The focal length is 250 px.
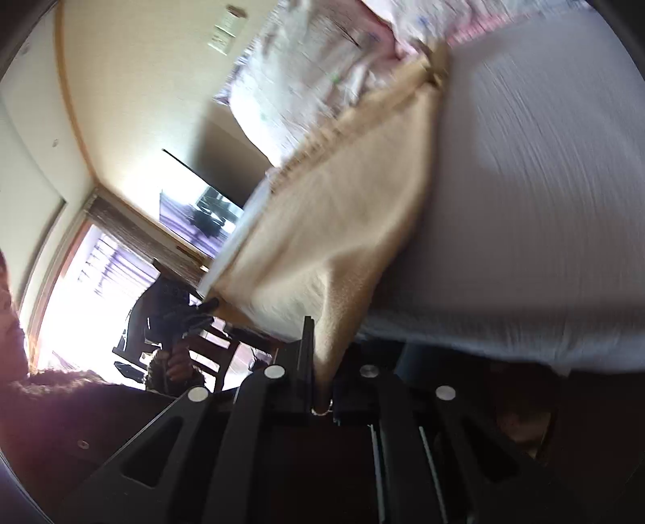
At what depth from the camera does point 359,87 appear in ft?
1.40

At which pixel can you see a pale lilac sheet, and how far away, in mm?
[524,181], 99 mm

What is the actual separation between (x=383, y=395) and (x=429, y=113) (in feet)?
0.78

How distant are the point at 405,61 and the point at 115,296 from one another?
4.95 metres

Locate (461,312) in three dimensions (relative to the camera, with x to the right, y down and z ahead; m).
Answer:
(0.069, 0.025, 0.106)

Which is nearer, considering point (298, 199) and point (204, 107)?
point (298, 199)

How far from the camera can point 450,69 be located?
0.782 feet

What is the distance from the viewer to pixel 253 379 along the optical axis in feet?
0.24

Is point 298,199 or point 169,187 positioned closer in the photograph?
point 298,199

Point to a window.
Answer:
[100,282]

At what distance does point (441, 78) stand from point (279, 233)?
291 mm

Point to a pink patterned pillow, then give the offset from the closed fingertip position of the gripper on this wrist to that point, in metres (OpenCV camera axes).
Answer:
(306,81), offset (-0.036, -0.450, 0.326)

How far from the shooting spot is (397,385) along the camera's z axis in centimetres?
6.7

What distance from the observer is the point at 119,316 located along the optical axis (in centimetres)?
322.8

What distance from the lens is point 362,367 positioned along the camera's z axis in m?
0.08

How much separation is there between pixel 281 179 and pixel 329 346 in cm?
47.4

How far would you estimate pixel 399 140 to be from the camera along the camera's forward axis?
0.703 feet

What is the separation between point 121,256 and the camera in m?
3.21

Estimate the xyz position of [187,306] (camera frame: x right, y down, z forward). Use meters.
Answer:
(-0.245, 0.080, 0.401)

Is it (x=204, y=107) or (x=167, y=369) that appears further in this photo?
(x=204, y=107)
